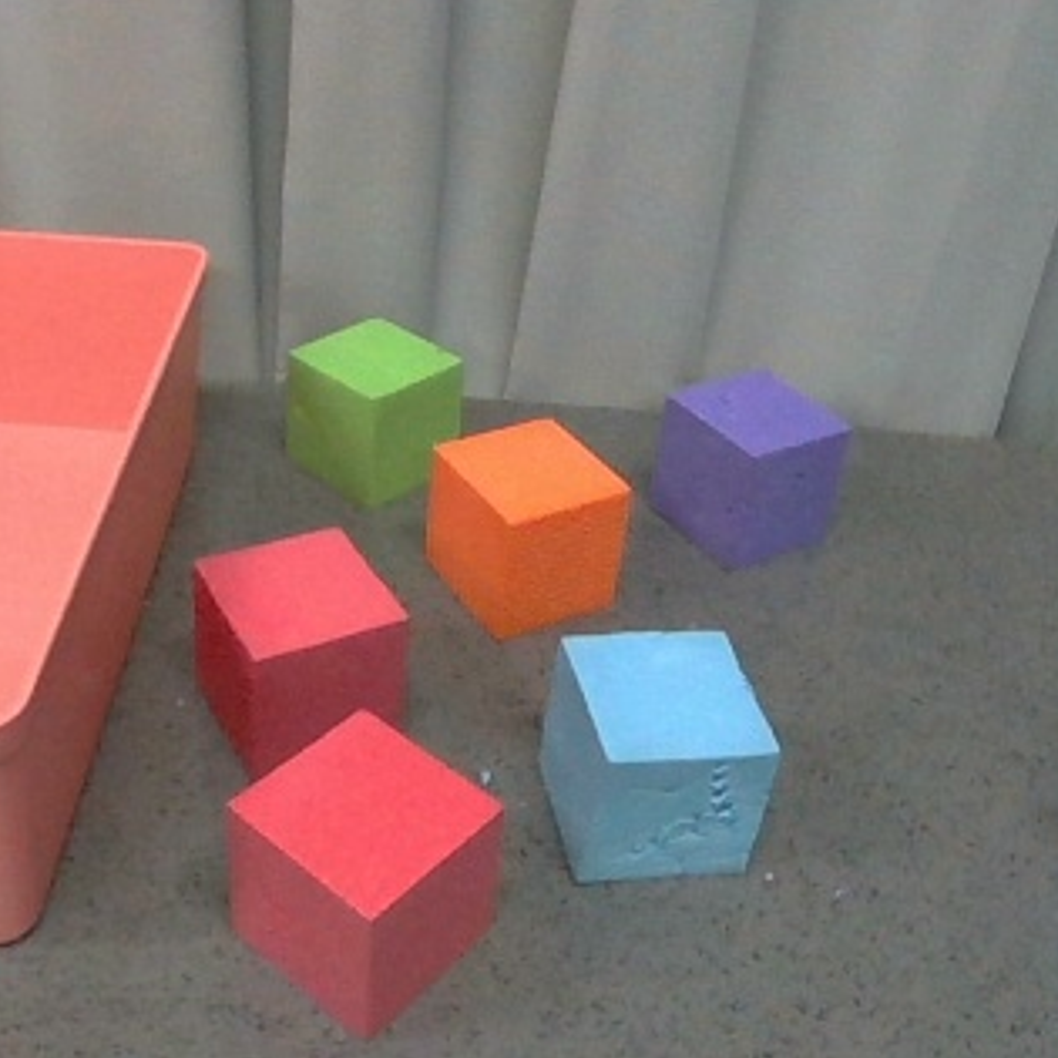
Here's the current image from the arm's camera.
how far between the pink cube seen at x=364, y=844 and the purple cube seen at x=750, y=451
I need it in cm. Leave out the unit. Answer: 28.2
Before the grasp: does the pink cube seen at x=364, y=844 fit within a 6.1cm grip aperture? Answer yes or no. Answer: No
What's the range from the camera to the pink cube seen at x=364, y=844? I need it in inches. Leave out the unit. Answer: 15.1
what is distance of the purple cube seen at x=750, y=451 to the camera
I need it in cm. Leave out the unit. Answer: 58.0
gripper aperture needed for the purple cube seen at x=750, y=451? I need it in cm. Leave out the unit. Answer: 8.1
